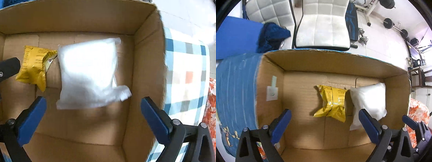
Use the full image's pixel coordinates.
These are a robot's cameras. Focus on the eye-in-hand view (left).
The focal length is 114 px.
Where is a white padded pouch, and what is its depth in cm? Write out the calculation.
Location: (88, 76)
Opposite edges: (83, 42), (95, 107)
Apparent size = √((95 - 83)² + (107 - 42)²) = 66 px
Actual size ≈ 10.2 cm
Distance = focal length · actual size / apparent size = 114 · 10.2 / 66 = 17.6 cm
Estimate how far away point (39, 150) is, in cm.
15.3
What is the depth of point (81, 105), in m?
0.168
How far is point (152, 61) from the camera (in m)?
0.137
